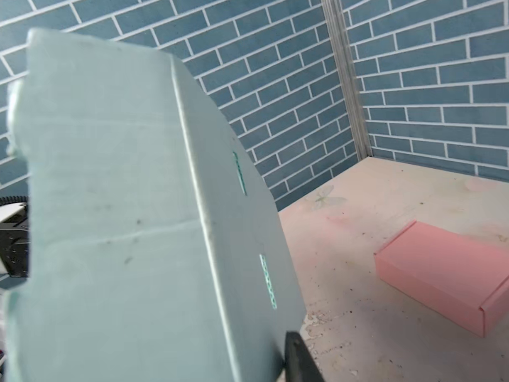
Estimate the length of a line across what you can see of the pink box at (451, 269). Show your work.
Real span: about 11.2 cm
Edge pixels: (430, 307), (470, 238)
Span in the image = sqrt((470 - 430)^2 + (307 - 238)^2) = 80 px
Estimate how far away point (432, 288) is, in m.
0.366
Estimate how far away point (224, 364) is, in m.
0.066
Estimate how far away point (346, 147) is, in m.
0.890
